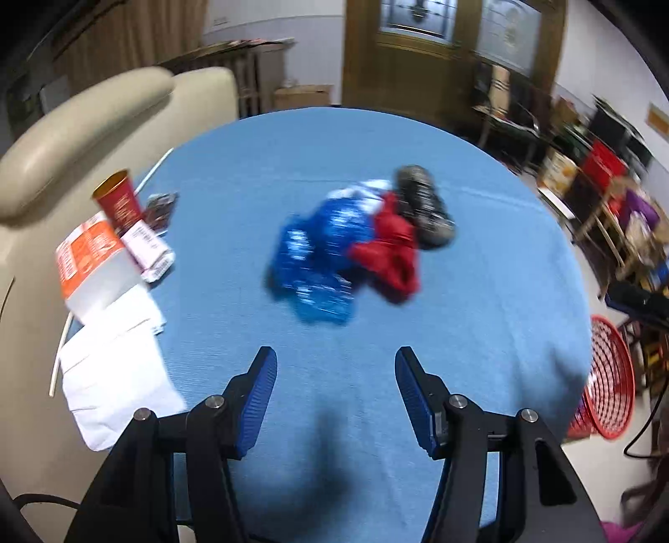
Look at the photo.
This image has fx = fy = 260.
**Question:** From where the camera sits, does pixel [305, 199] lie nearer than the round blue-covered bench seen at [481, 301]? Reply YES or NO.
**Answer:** NO

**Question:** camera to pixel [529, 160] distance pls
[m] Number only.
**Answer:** 1.613

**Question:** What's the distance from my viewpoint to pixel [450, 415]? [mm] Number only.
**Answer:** 70

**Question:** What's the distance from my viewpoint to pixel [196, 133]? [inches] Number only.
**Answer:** 21.3

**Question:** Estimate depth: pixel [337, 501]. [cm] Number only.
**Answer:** 13.2

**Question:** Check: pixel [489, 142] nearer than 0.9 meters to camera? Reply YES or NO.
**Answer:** NO

